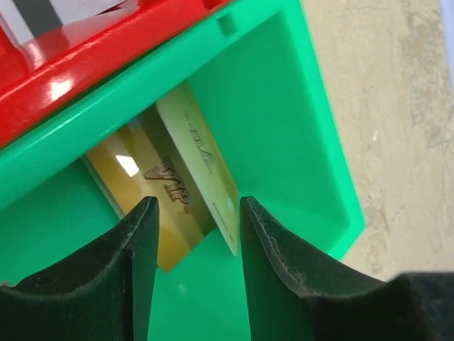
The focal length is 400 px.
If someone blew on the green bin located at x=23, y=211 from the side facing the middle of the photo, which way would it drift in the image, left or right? Left
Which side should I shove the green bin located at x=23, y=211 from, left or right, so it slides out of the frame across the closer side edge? Right
